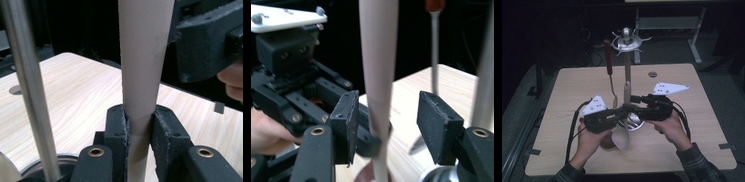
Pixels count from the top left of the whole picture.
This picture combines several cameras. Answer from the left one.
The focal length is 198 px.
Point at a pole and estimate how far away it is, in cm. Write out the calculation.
Location: (31, 91)
Opposite edges: (22, 92), (43, 87)
Size in pixels = √((43 − 22)² + (92 − 87)²) = 22 px
True size ≈ 1.7 cm
Depth = focal length × true size ÷ size in pixels = 198 × 1.7 ÷ 22 = 15.3 cm
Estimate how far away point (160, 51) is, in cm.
7.0
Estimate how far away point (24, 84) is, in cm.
15.9
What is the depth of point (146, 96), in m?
0.081
